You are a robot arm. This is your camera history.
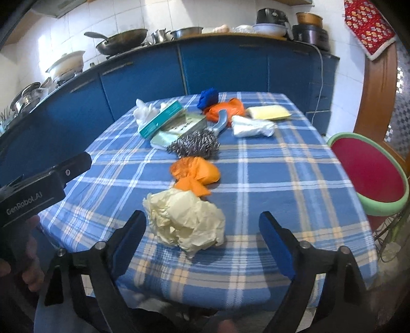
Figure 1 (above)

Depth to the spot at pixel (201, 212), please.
107 mm
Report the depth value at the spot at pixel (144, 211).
174 mm
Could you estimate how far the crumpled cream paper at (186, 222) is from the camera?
105 mm
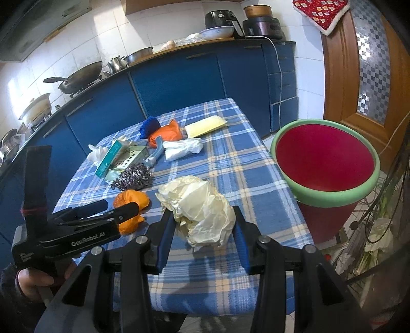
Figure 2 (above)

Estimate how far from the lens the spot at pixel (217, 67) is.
737 mm
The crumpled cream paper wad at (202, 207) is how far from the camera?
101 mm
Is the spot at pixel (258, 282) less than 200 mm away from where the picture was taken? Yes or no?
yes
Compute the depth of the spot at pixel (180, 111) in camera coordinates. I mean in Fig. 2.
516 mm
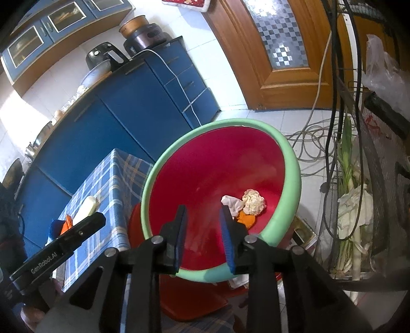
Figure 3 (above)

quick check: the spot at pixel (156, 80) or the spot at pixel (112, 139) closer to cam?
the spot at pixel (112, 139)
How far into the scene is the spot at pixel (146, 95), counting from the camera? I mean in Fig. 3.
829 mm
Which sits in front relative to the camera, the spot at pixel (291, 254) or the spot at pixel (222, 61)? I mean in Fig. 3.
the spot at pixel (291, 254)
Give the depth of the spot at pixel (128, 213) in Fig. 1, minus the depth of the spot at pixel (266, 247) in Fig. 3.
105 mm
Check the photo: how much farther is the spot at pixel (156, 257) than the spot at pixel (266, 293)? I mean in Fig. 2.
25 mm
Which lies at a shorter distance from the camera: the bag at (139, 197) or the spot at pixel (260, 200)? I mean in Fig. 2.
the spot at pixel (260, 200)
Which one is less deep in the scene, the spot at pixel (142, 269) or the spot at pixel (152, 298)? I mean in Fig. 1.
the spot at pixel (152, 298)
